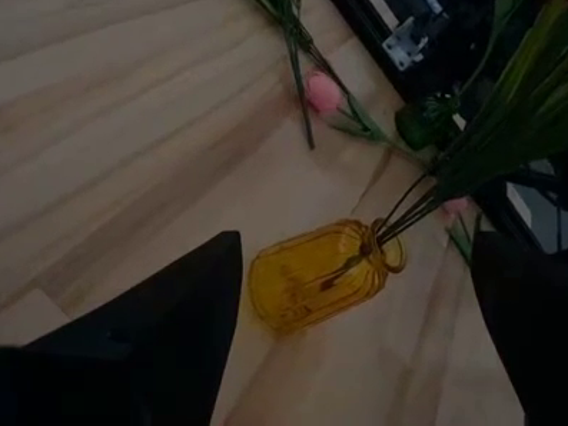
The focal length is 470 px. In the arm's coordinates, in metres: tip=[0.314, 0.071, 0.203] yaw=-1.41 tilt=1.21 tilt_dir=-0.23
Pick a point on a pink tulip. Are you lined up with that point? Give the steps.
Pink tulip: pixel (324, 92)
Where the gripper would land if lowered vertically: (35, 406)
Error right in the image ≈ 0.167 m
Error up in the image ≈ 0.342 m
Image right, in the arm's axes = (cos(yaw), sin(yaw)) = (cos(-1.41), sin(-1.41)) = (0.160, -0.987)
Image up, in the arm's axes = (-sin(yaw), cos(yaw)) = (0.987, 0.160)
Move = error right × image right + error up × image up = 0.167 × (0.160, -0.987) + 0.342 × (0.987, 0.160) = (0.364, -0.110) m
Target = tip + move = (0.314, 0.071) + (0.364, -0.110) = (0.678, -0.039) m
Length of the move = √(0.364² + (-0.110)²) = 0.380 m
Lined up (within 0.02 m)? 0.380 ≥ 0.02, so no
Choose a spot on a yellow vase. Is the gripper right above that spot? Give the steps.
Yellow vase: pixel (321, 270)
Where the gripper would land if lowered vertically: (35, 406)
Error right in the image ≈ 0.125 m
Error up in the image ≈ 0.093 m
Image right, in the arm's axes = (cos(yaw), sin(yaw)) = (cos(-1.41), sin(-1.41)) = (0.160, -0.987)
Image up, in the arm's axes = (-sin(yaw), cos(yaw)) = (0.987, 0.160)
Move = error right × image right + error up × image up = 0.125 × (0.160, -0.987) + 0.093 × (0.987, 0.160) = (0.112, -0.108) m
Target = tip + move = (0.314, 0.071) + (0.112, -0.108) = (0.426, -0.037) m
Length of the move = √(0.112² + (-0.108)²) = 0.156 m
Lined up (within 0.02 m)? 0.156 ≥ 0.02, so no
